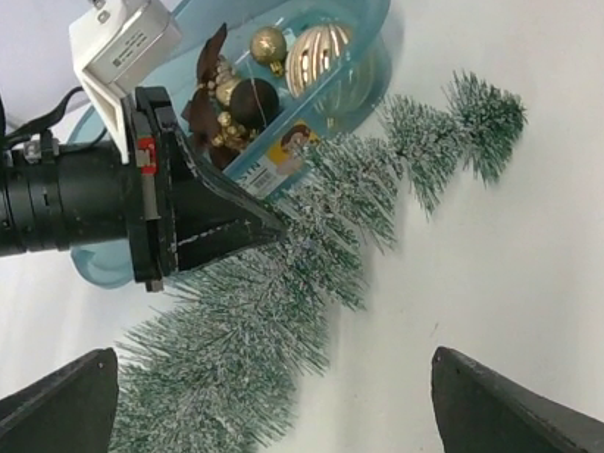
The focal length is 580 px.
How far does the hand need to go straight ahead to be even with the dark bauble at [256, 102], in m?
0.397

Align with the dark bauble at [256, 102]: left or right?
left

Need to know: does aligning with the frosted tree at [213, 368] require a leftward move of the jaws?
yep

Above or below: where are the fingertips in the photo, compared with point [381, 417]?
above

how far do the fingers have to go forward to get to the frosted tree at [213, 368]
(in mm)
132

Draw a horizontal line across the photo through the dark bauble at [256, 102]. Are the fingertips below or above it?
below

